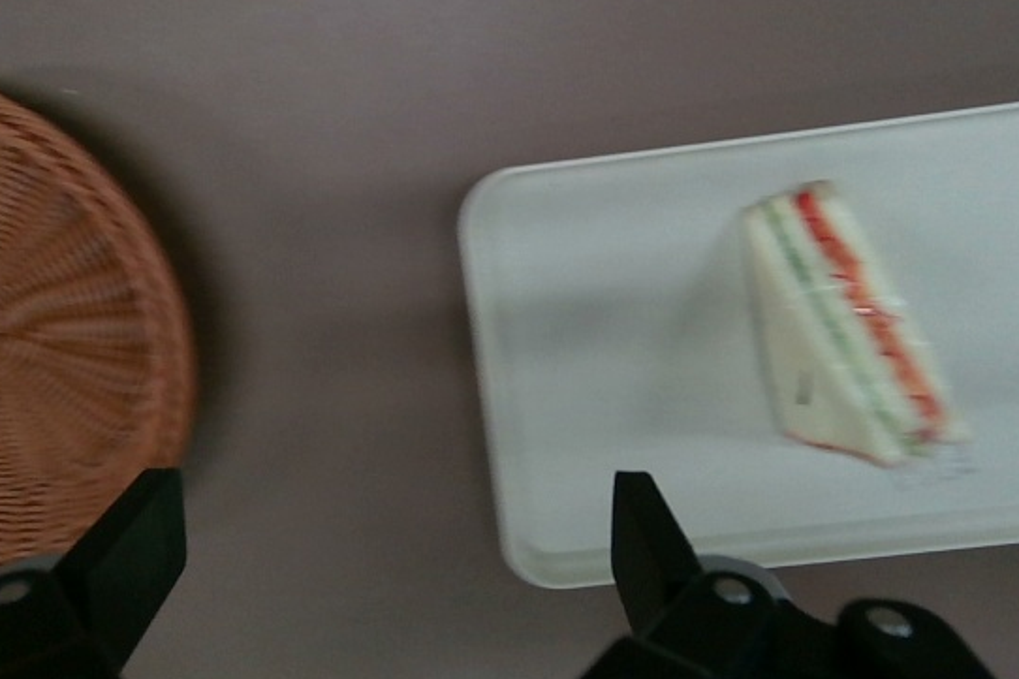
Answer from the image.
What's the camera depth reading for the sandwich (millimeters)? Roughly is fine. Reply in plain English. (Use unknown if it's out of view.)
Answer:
The z-distance from the camera to the sandwich is 355mm.
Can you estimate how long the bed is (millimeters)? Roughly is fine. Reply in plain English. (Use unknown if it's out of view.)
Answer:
unknown
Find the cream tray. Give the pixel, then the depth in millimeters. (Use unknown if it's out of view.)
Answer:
(604, 348), 427mm
